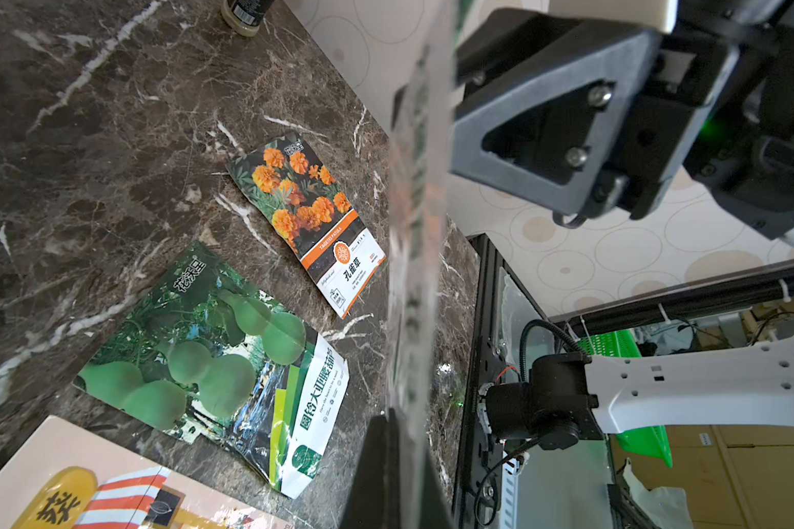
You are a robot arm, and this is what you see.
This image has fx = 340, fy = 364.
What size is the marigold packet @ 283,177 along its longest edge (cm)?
17 cm

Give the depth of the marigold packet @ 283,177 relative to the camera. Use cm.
35 cm

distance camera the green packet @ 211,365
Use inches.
10 in

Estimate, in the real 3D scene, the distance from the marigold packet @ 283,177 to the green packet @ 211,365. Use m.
0.18 m

